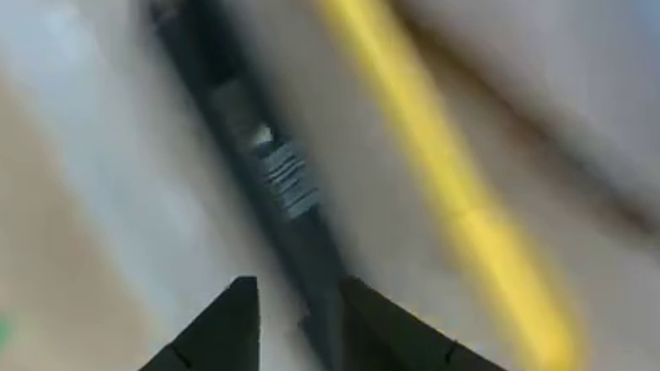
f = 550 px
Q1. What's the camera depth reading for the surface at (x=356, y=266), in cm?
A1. 16.5 centimetres

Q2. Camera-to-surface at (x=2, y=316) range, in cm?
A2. 15.5 centimetres

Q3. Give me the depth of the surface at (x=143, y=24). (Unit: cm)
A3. 15.2 centimetres

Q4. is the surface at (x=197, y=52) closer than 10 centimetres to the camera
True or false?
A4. False

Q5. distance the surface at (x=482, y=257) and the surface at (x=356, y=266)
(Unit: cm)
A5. 3.6 centimetres

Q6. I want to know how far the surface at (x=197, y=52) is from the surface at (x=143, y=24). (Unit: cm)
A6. 1.9 centimetres

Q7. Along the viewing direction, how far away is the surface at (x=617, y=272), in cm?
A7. 17.1 centimetres

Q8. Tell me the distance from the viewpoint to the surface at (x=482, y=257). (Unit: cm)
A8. 16.4 centimetres

